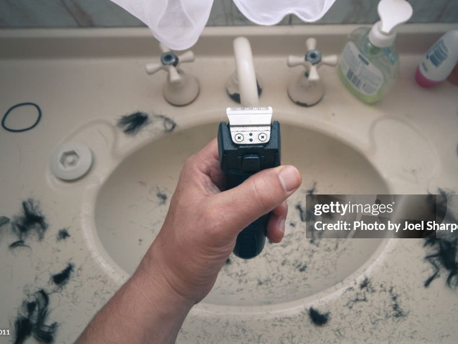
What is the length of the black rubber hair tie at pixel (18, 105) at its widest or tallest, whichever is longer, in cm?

5.8 cm

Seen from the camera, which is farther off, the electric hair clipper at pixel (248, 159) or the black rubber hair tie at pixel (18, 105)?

the black rubber hair tie

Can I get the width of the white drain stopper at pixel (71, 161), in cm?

5.6 cm

